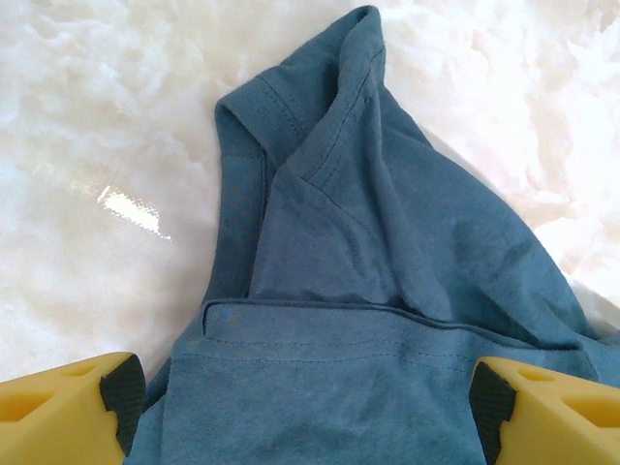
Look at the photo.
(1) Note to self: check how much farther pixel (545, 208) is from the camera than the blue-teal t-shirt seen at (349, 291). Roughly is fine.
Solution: I'd say 4 cm.
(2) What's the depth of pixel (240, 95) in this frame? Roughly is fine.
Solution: Maybe 15 cm.
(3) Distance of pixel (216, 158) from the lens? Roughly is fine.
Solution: I'd estimate 15 cm.
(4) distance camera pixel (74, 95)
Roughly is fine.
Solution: That's 14 cm.
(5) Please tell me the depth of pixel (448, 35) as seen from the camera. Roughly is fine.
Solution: Pixel (448, 35) sits about 18 cm away.
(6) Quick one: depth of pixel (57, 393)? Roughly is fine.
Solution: It's 7 cm away.
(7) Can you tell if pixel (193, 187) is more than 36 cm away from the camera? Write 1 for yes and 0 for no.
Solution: 0
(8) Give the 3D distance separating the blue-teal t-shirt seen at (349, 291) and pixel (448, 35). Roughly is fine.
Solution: ~13 cm
